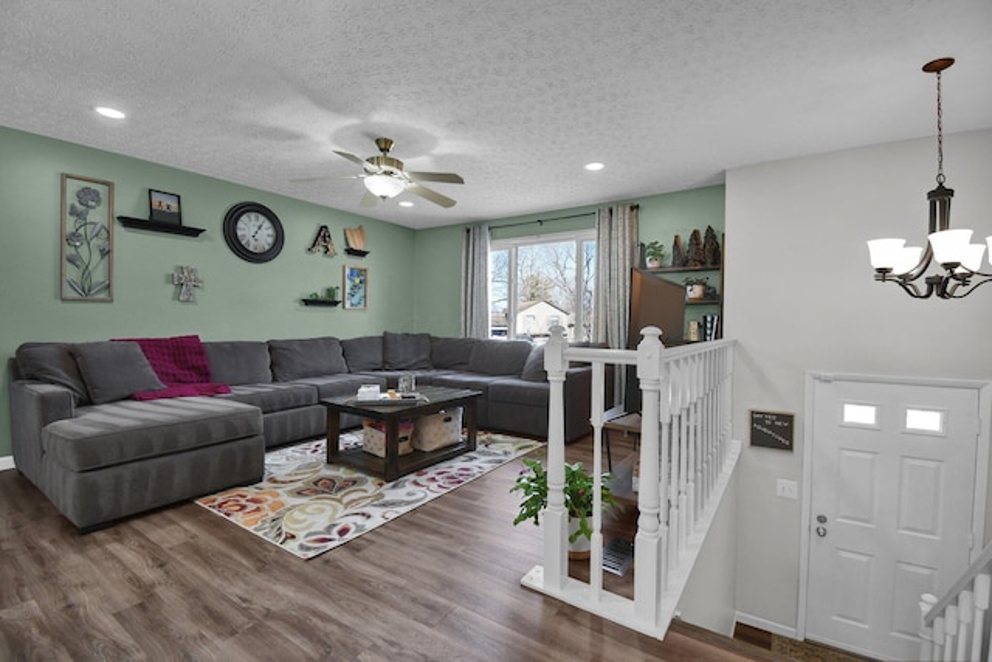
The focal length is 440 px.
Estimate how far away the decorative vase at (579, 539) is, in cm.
203.7
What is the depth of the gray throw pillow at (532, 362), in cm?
480.5
